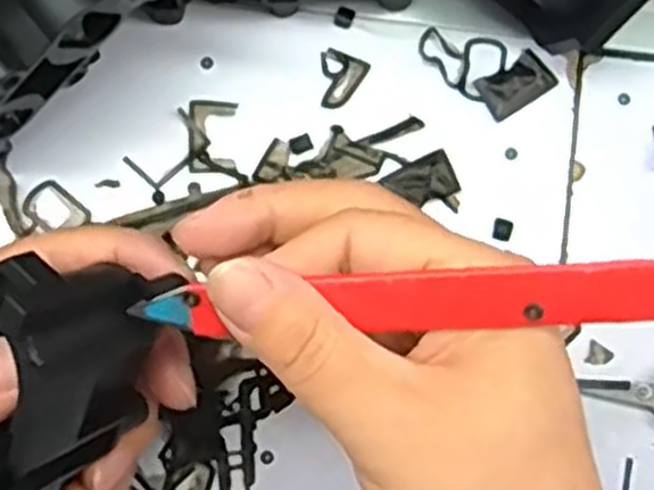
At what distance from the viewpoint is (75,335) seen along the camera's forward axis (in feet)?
0.72

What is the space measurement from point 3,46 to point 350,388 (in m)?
0.16

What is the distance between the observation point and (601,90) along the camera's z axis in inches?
13.01

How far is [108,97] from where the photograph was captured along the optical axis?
330 millimetres

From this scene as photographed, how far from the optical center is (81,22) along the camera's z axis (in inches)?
10.58

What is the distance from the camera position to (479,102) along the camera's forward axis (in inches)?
12.97

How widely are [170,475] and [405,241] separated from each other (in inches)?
5.52

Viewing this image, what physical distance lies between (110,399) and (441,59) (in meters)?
0.18

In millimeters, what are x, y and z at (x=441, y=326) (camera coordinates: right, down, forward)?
(28, 20, 214)

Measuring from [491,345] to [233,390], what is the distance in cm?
12.7

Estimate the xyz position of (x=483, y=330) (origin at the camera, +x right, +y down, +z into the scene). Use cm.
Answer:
(3.8, 2.1, 21.1)

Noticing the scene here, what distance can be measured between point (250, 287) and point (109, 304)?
1.64 inches

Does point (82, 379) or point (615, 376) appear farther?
point (615, 376)

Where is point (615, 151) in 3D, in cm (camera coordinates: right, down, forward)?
(10.7, -3.5, 32.6)

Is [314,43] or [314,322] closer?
[314,322]

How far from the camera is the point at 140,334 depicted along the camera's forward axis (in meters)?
0.23

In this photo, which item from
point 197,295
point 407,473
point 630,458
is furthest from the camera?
point 630,458

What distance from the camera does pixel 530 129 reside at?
1.077ft

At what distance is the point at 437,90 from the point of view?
1.083 feet

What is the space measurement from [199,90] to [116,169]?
0.141 feet

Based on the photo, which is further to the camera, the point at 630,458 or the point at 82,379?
the point at 630,458

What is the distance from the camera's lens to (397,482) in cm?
19.9

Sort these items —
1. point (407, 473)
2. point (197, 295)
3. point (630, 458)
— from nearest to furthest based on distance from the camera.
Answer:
point (407, 473) < point (197, 295) < point (630, 458)
